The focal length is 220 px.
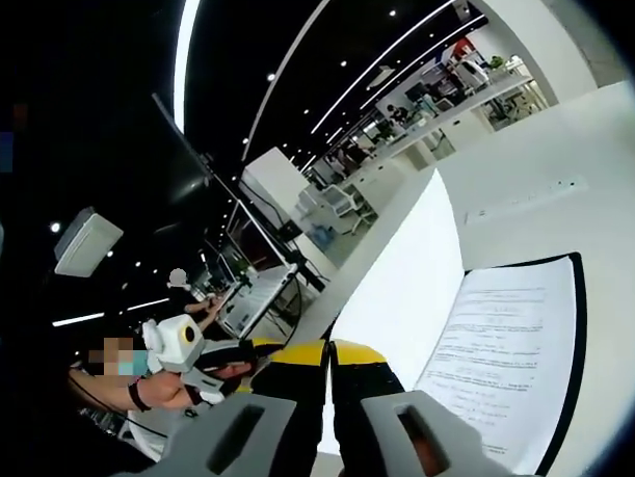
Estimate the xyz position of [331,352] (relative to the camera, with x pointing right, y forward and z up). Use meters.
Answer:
(0.007, 0.101, -0.058)

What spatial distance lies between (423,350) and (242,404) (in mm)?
207

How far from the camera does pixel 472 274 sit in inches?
9.99

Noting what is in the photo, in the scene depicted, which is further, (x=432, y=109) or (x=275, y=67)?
(x=432, y=109)

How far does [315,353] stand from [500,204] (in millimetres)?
449

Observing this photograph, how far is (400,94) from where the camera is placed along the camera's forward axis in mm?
4444

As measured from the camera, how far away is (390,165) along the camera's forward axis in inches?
95.98

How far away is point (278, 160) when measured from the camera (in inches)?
188.10

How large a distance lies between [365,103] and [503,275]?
622.6cm

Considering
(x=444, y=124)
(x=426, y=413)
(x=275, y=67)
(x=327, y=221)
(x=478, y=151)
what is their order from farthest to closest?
(x=327, y=221) > (x=275, y=67) > (x=444, y=124) > (x=478, y=151) > (x=426, y=413)

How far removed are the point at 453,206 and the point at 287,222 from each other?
422.0cm

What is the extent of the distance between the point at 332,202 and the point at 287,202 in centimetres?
127.3

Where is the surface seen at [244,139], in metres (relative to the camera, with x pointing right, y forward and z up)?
(-1.404, 3.757, 1.902)

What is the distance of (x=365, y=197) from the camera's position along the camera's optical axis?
307.7cm

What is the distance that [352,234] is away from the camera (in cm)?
368.3

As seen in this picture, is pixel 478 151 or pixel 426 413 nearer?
pixel 426 413

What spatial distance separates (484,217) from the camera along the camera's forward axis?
1.108ft

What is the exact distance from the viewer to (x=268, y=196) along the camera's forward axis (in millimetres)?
4469

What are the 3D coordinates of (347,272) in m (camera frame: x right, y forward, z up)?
(0.090, 0.644, -0.102)

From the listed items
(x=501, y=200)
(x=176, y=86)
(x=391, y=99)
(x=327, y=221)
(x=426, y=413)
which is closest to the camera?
(x=426, y=413)

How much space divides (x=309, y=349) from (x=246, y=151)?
4.80 meters

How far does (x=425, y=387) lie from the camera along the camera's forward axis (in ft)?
0.59
